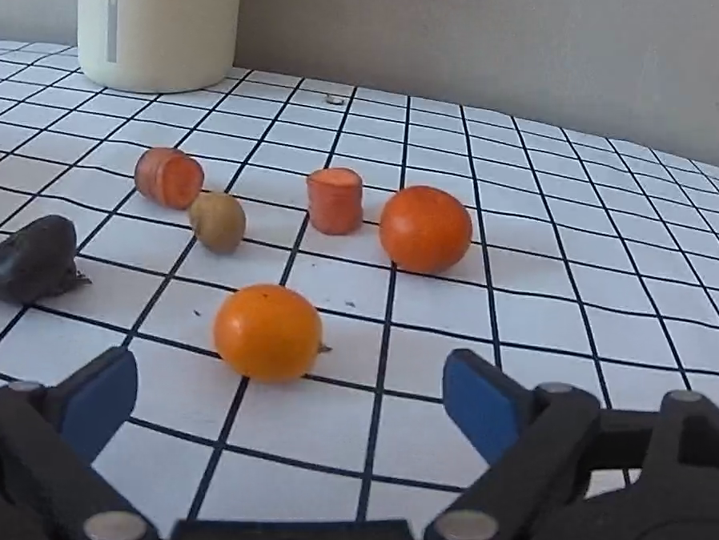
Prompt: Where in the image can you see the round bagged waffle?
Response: no round bagged waffle in this image

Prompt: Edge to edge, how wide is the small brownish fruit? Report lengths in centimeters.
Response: 3 cm

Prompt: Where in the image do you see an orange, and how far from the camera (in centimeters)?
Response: (268, 329), 20 cm

